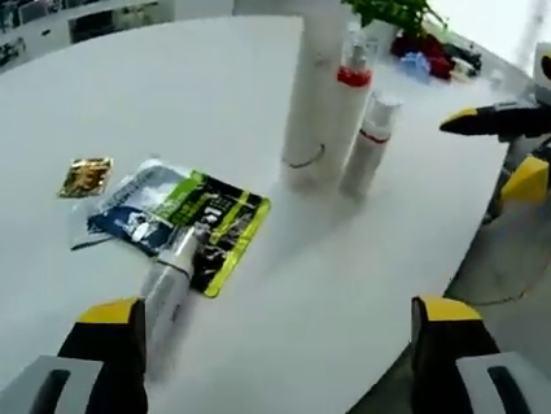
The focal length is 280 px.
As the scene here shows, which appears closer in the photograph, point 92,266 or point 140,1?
point 92,266

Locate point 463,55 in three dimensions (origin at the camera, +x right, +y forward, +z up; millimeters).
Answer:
(1009, 1034, 775)

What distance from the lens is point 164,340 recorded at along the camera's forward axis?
0.18 metres

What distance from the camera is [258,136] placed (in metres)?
0.36

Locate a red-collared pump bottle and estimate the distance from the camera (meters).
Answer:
[351,92], 0.244 meters

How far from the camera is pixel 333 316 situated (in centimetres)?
21.0

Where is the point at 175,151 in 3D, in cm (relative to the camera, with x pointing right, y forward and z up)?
(-12.4, 32.1, 6.8)

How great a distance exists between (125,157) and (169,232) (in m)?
0.14

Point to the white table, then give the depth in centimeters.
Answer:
[218,112], 39.4 centimeters

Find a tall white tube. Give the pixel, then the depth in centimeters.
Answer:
(311,118), 24.1 centimeters

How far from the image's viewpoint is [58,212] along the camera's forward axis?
0.23 m

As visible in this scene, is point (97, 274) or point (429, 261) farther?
point (429, 261)

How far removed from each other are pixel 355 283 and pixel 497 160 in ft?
1.60

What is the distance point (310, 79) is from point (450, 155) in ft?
1.16

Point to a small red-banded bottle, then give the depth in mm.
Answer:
(370, 143), 248 mm

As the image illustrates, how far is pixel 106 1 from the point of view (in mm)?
1763

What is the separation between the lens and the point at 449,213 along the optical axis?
1.020ft

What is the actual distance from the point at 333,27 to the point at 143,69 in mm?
477

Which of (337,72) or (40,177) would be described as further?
(40,177)

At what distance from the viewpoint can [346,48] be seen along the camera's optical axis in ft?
0.71

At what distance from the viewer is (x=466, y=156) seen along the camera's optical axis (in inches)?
16.76
